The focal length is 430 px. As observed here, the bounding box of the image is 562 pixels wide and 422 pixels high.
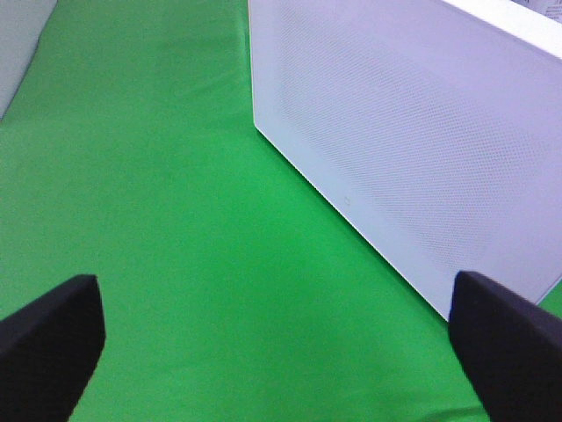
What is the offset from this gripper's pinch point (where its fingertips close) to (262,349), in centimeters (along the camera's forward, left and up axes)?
(23.8, 1.3, -9.8)

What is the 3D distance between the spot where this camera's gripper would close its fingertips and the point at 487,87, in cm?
18.0

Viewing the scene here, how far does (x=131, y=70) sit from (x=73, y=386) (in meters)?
0.583

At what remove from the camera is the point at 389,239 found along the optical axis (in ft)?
1.250

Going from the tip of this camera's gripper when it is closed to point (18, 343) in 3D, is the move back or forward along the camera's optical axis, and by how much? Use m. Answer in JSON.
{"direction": "back", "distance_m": 0.037}

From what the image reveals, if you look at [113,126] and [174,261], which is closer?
[174,261]

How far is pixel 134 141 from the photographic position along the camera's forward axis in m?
0.525

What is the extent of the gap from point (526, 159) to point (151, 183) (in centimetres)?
36.9

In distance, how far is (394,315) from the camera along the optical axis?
0.375 m

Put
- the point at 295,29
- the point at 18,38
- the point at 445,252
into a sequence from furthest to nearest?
1. the point at 18,38
2. the point at 295,29
3. the point at 445,252

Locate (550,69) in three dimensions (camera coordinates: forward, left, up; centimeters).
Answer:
(20.1, -12.4, 5.6)

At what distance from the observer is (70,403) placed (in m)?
0.103

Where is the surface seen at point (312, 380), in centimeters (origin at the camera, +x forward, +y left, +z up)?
(34.2, -2.6, -14.8)

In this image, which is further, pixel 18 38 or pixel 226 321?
pixel 18 38

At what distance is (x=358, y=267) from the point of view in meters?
0.406

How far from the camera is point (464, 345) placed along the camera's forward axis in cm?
11.4

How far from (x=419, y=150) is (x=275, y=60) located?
0.585 feet

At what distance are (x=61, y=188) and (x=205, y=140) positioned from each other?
16.7 centimetres

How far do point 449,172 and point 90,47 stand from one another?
584mm

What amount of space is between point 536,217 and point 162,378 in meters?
0.290

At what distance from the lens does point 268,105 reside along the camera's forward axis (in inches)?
18.37

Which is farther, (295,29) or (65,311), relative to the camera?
(295,29)

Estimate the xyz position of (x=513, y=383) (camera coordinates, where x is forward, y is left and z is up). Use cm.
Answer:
(9.4, -5.0, -4.1)

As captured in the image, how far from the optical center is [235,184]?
0.477 meters

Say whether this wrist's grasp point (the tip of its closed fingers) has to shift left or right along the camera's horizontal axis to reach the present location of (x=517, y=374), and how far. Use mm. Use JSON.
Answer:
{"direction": "right", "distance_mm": 51}

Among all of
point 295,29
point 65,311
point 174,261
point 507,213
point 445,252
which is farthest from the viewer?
point 174,261

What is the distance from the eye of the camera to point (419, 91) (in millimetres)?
275
